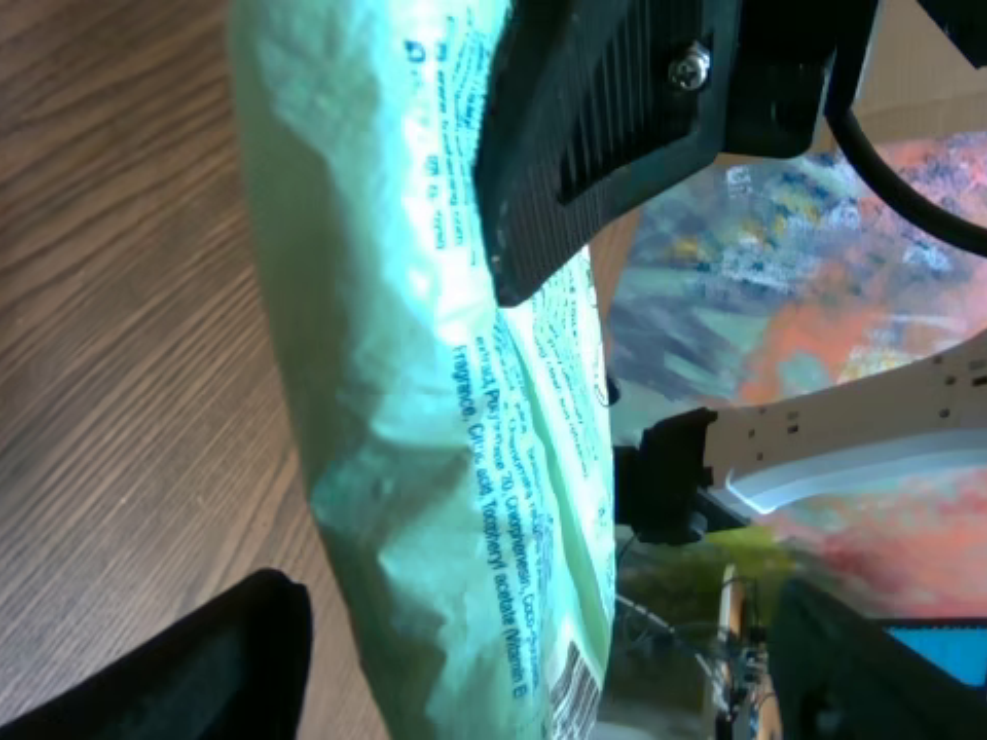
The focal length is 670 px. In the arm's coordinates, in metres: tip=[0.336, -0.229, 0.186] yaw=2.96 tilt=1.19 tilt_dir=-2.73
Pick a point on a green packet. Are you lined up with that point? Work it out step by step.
Green packet: pixel (447, 387)
Spot straight below the gripper: (527, 607)
Error right in the image ≈ -0.034 m
Error up in the image ≈ 0.029 m
Image right, in the arm's axes = (cos(yaw), sin(yaw)) = (cos(2.96), sin(2.96)) = (-0.984, 0.181)
Image up, in the arm's axes = (-sin(yaw), cos(yaw)) = (-0.181, -0.984)
Move = error right × image right + error up × image up = -0.034 × (-0.984, 0.181) + 0.029 × (-0.181, -0.984) = (0.028, -0.035) m
New position = tip + move = (0.336, -0.229) + (0.028, -0.035) = (0.364, -0.264) m
Length of the move = √(0.028² + (-0.035)²) = 0.045 m
Lined up (within 0.02 m)? 0.045 ≥ 0.02, so no
